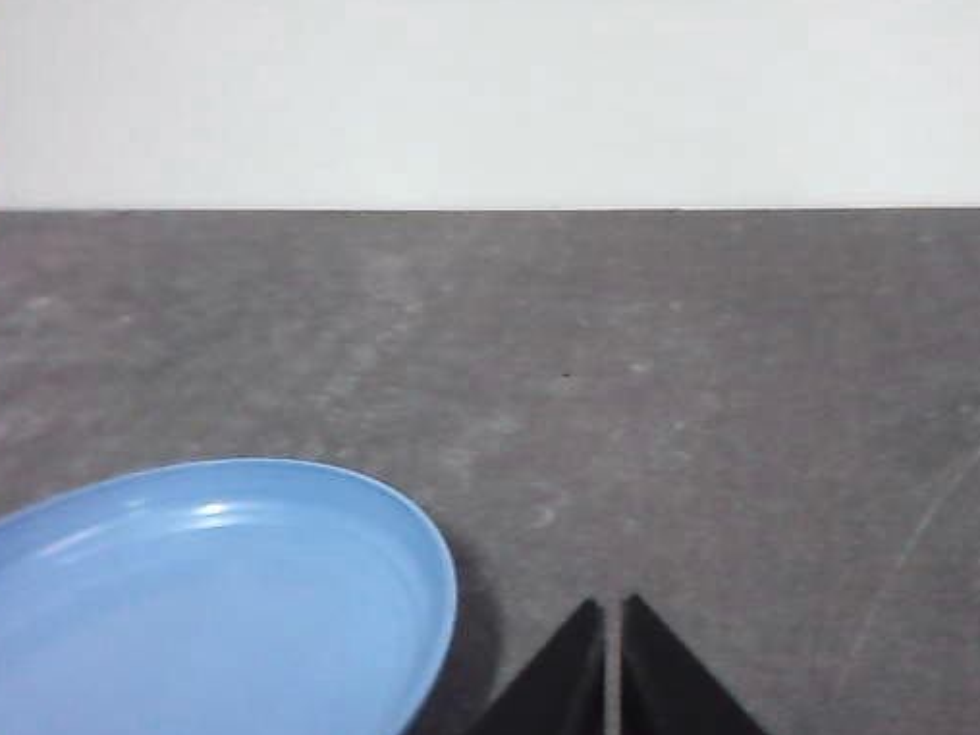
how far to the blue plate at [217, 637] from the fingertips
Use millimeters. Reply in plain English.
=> approx 224 millimetres
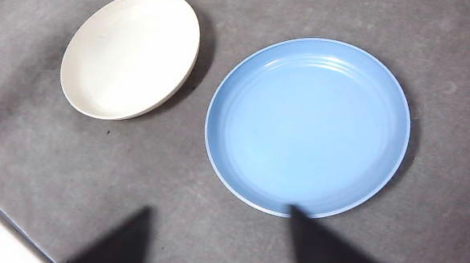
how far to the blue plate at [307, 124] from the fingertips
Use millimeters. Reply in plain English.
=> approx 278 millimetres
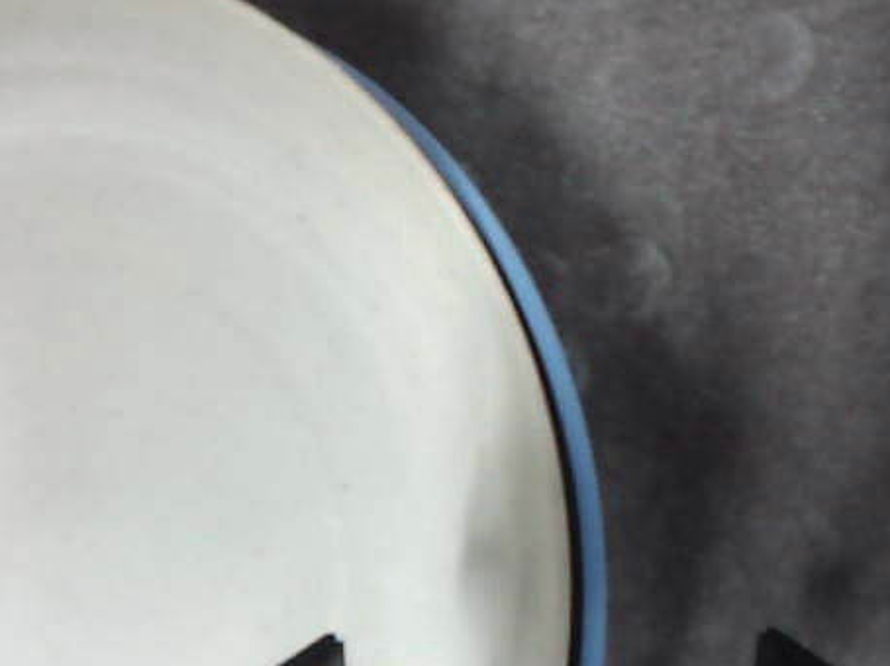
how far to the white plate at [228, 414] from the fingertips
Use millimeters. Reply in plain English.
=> approx 78 millimetres
